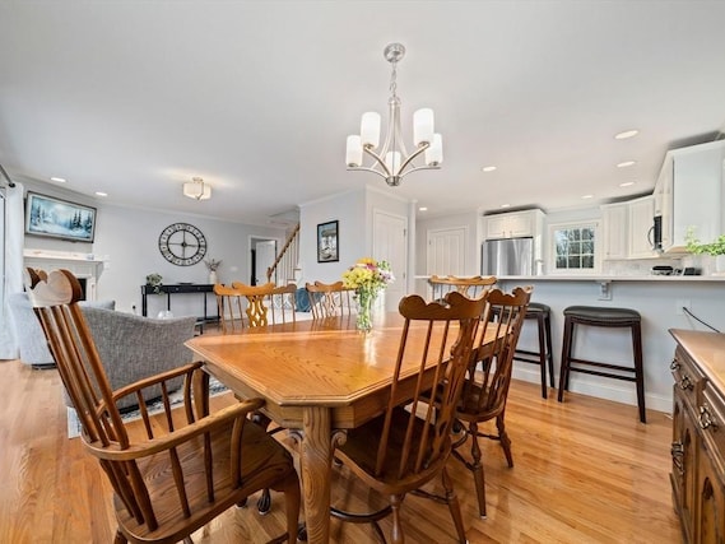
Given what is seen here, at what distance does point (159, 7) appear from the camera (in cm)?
143

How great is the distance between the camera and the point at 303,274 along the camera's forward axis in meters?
5.39

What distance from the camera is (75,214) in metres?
4.62

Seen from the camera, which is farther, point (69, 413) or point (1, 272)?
point (1, 272)

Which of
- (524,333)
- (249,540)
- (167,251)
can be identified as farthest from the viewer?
(167,251)

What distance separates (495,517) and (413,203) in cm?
446

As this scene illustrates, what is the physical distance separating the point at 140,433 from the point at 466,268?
5.64m

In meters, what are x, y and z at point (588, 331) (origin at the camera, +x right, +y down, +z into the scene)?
(1.90, 0.51, 2.76)

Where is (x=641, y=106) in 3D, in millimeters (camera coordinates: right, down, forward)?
(2035, -1215, 2406)

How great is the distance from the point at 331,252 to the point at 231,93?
9.49 ft

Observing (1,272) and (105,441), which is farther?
(1,272)

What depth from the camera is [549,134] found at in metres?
2.85

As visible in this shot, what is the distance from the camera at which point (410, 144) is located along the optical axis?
10.0 feet

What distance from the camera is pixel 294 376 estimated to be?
3.26 feet

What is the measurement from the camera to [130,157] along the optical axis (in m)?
3.25

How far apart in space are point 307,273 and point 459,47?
13.3 ft

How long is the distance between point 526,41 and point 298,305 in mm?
3330

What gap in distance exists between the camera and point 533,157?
11.1 feet

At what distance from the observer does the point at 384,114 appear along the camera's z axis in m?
2.46

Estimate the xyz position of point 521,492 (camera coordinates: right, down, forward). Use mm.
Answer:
(767, 1073, 1562)

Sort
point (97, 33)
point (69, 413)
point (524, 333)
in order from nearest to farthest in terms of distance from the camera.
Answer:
1. point (97, 33)
2. point (69, 413)
3. point (524, 333)

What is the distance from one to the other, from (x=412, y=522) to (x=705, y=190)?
366 centimetres

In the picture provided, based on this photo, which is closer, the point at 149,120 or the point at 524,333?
the point at 149,120
